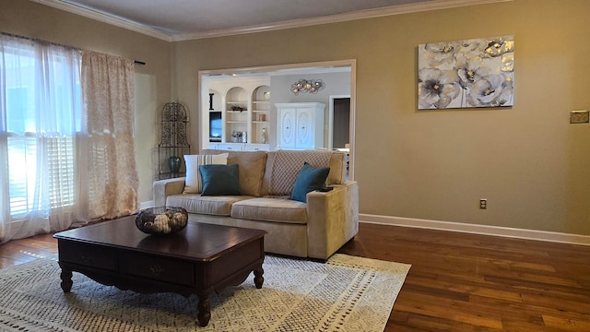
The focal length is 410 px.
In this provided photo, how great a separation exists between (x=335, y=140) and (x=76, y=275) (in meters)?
7.12

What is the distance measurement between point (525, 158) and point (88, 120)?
16.3ft

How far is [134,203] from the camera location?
18.2 ft

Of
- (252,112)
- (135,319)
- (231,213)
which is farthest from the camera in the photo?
(252,112)

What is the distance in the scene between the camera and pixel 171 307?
2555 mm

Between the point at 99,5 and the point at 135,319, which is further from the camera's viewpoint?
the point at 99,5

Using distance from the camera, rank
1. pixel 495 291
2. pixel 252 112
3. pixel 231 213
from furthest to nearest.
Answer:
pixel 252 112 > pixel 231 213 > pixel 495 291

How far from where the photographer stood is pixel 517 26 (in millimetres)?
4305

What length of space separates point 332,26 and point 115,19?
279 cm

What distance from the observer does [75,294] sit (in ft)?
9.03

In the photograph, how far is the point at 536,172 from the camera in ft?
14.1

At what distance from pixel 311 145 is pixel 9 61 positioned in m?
5.98

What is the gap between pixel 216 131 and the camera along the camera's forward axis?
414 inches

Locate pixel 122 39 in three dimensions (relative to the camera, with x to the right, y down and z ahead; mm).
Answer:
(-2292, -1681, 5414)

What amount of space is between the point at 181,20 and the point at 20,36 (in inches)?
73.7

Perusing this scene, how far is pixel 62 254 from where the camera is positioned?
2.74 meters

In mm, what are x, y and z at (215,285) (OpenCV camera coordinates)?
(-461, 690, 2359)

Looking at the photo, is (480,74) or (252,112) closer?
(480,74)

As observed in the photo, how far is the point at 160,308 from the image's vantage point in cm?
254

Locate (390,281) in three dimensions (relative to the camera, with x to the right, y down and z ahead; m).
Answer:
(0.70, 0.85, 3.01)

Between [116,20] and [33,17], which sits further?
[116,20]

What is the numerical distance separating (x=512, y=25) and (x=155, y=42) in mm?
4649

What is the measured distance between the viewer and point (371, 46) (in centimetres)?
500
